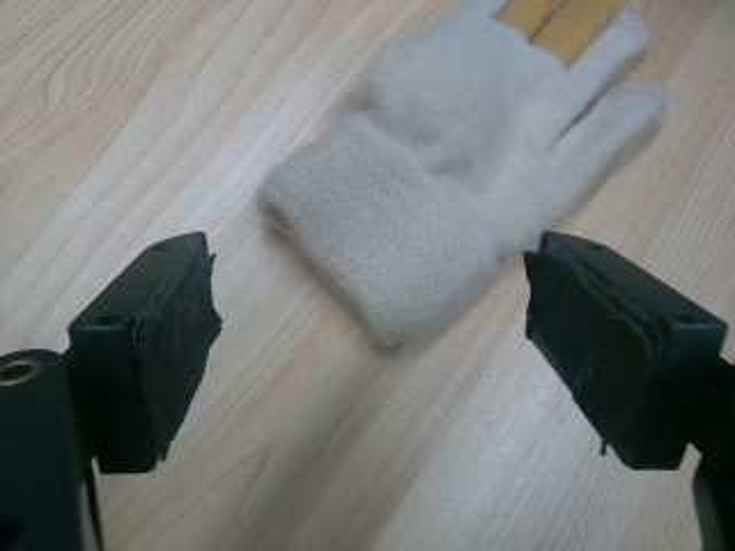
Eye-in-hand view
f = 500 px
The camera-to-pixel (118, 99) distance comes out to 19.3 cm.
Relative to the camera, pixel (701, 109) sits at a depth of 22.9 cm.
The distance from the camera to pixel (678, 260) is 19.9 cm.
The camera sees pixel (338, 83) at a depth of 20.9 cm.
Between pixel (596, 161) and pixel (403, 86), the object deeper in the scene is pixel (596, 161).
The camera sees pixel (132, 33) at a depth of 20.6 cm.
